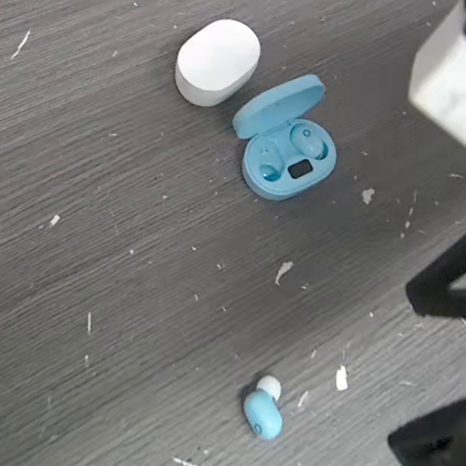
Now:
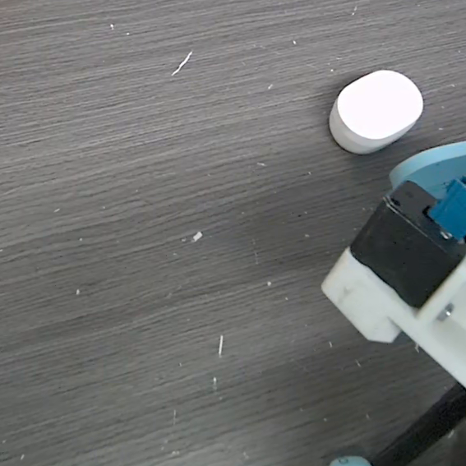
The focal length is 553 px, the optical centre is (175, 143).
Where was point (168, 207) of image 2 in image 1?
[21, 196]
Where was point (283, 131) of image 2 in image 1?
[131, 97]
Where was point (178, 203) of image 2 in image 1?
[32, 190]
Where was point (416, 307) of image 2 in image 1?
moved
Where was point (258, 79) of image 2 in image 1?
[101, 48]
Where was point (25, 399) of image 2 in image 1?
out of view
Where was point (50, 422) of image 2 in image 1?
out of view
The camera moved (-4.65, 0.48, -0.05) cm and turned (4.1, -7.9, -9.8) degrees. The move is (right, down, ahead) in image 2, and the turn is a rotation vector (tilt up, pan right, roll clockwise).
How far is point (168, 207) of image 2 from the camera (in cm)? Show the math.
Same point in image 1: (21, 196)
Lens distortion: small
Without the rotation = (21, 196) rotated by (-4.1, 7.9, 9.8) degrees = (90, 214)
Disparity in x = 90 - 168 = -78 px
Pixels from centre = 90 - 175 = -85 px
Depth = (focal length · move right - pixels from centre · move ahead) / disparity = (553 · (-4.65) - (-85) · (-0.05)) / (-78) = (-2571.45 - 4.25) / (-78) = -2575.7 / (-78) = 33.0 cm
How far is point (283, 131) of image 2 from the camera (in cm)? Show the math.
Same point in image 1: (131, 97)
Lens distortion: small
Without the rotation = (131, 97) rotated by (-4.1, 7.9, 9.8) degrees = (212, 136)
Disparity in x = 212 - 283 = -71 px
Pixels from centre = 212 - 175 = 37 px
Depth = (focal length · move right - pixels from centre · move ahead) / disparity = (553 · (-4.65) - 37 · (-0.05)) / (-71) = (-2571.45 - (-1.85)) / (-71) = -2569.6 / (-71) = 36.2 cm
